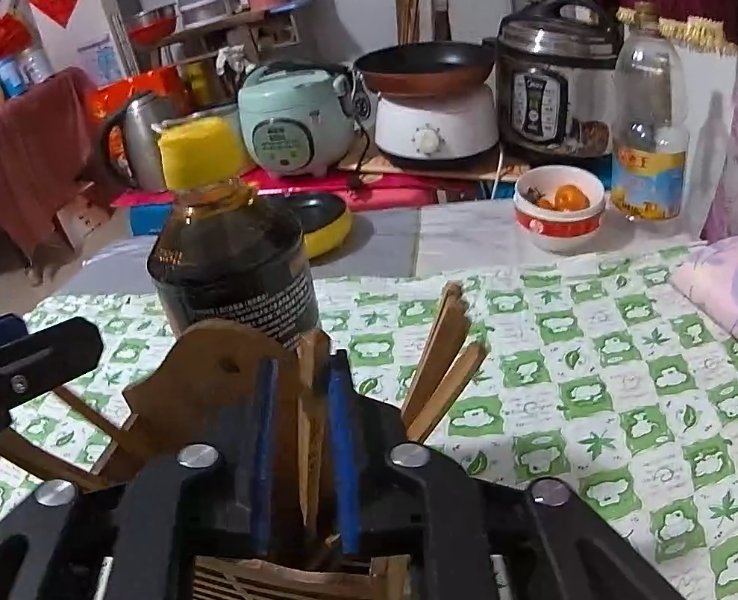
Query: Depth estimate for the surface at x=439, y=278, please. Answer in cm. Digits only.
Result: 52.0
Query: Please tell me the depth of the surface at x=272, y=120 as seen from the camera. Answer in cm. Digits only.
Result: 75.1
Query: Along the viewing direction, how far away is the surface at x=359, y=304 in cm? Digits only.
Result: 50.4
